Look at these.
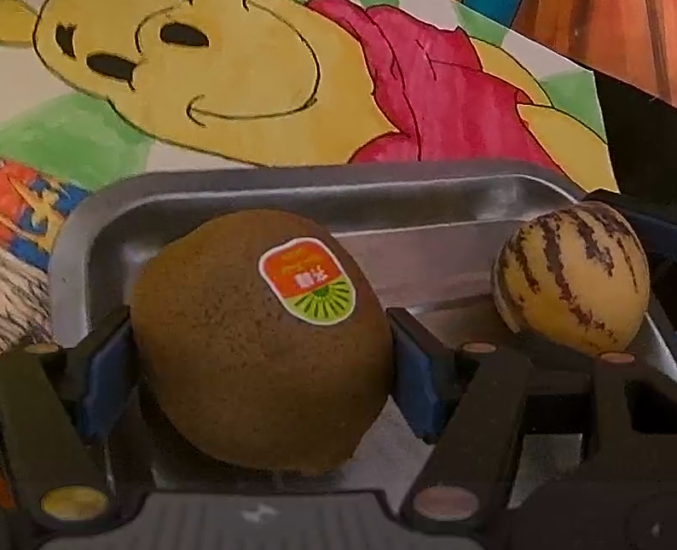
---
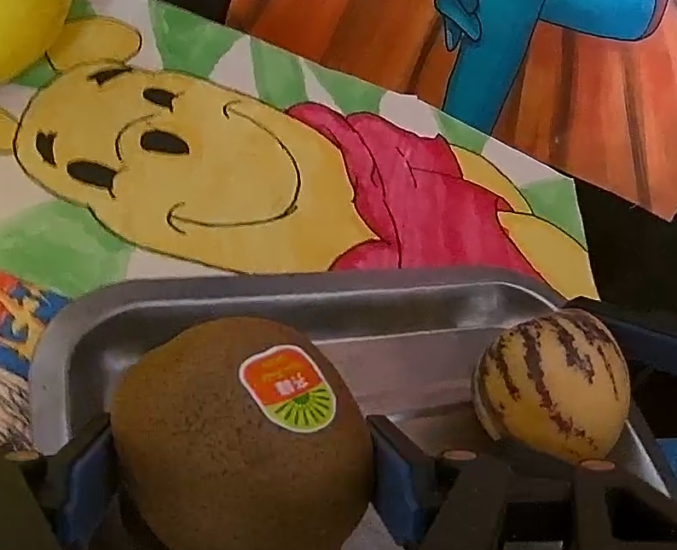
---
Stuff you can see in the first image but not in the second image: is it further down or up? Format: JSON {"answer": "down"}
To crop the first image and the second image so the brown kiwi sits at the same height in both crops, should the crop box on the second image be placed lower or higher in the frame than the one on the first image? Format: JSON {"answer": "lower"}
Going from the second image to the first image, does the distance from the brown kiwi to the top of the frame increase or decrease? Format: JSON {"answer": "decrease"}
